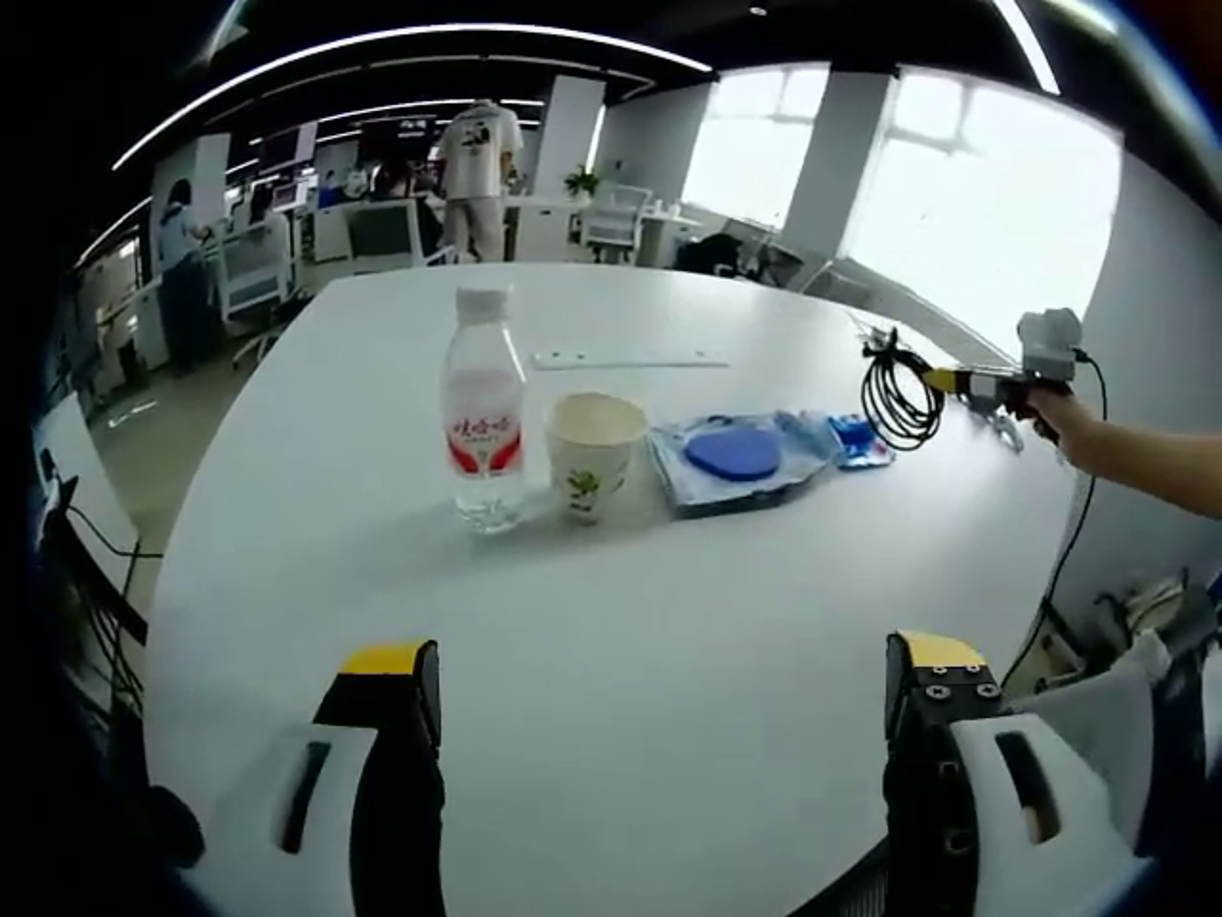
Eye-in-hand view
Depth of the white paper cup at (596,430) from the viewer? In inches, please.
11.8 inches from the camera.
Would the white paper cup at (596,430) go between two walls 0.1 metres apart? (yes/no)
Yes.
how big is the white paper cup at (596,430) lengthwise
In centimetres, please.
It measures roughly 9.1 centimetres.
